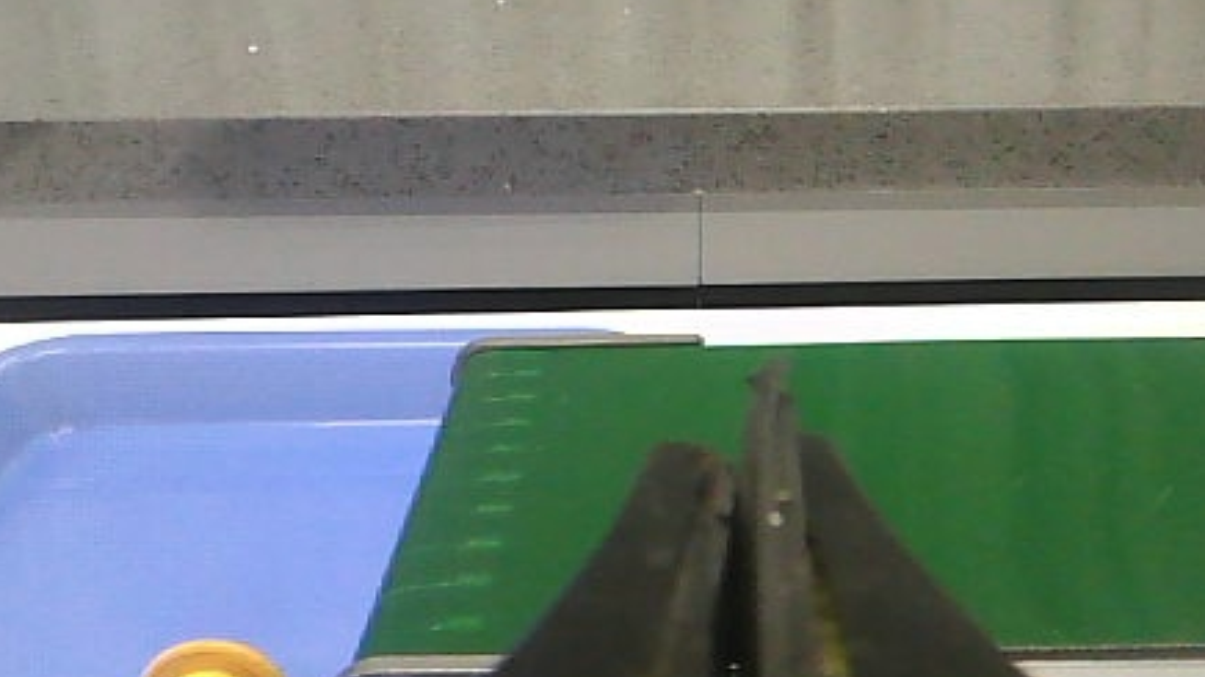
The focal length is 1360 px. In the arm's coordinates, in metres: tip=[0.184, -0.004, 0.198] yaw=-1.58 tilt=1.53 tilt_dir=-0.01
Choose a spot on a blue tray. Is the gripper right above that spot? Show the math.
Blue tray: at (45, 498)
Where the gripper would land: below the image
Gap right in the image ≈ -0.224 m
Gap up in the image ≈ 0.297 m
Image right, in the arm's axes = (cos(yaw), sin(yaw)) = (cos(-1.58), sin(-1.58)) = (-0.009, -1.000)
Image up, in the arm's axes = (-sin(yaw), cos(yaw)) = (1.000, -0.009)
Move = gap right * image right + gap up * image up = -0.224 * (-0.009, -1.000) + 0.297 * (1.000, -0.009) = (0.299, 0.221) m
New position = tip + move = (0.184, -0.004) + (0.299, 0.221) = (0.483, 0.217) m
Length of the move = sqrt(0.299^2 + 0.221^2) = 0.372 m
Lined up (within 0.02 m)? 0.372 >= 0.02, so no
